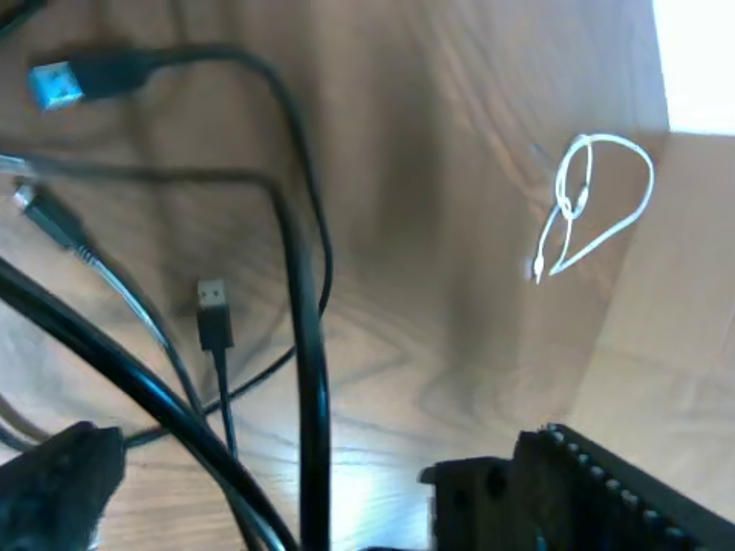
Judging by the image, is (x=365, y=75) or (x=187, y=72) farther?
(x=365, y=75)

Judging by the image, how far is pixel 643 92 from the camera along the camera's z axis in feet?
2.49

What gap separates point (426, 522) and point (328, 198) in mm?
406

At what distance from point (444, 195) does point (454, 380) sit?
19.6 centimetres

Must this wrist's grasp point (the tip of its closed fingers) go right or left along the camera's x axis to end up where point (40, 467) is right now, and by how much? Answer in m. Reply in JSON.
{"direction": "left", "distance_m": 0.040}

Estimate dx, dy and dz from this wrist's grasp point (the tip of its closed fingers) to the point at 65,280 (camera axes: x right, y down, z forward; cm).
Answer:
(-10.8, -3.2, 8.8)

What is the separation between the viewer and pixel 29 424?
7.32 inches

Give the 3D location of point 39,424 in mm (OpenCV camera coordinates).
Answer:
(-133, 61, 189)

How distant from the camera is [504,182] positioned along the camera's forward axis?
46.9cm

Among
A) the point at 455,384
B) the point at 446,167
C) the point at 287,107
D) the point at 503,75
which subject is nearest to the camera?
the point at 287,107

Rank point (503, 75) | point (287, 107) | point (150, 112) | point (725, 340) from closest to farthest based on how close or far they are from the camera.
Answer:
point (150, 112) < point (287, 107) < point (503, 75) < point (725, 340)

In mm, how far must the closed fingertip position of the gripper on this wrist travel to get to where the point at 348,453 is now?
301

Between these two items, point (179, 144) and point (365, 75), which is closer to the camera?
point (179, 144)

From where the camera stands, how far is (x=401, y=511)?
482 millimetres

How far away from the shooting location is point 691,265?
0.89m

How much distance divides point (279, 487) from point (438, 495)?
0.19 meters

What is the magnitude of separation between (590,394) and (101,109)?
0.93 m

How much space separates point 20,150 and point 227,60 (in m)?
0.09

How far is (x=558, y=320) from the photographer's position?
0.72 metres

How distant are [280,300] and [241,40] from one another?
0.441 ft

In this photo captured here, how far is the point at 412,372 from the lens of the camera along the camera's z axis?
42.6 centimetres

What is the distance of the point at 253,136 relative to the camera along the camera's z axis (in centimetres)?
23.6

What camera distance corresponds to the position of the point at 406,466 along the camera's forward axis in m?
0.46

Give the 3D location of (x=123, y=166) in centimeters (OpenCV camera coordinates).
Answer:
(-9.7, -4.4, 19.0)

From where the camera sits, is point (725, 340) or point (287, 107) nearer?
point (287, 107)

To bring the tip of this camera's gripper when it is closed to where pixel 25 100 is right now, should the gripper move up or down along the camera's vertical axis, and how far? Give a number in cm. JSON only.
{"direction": "up", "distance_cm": 9.4}

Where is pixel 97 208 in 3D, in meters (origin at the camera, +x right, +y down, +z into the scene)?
(-0.106, -0.026, 0.186)
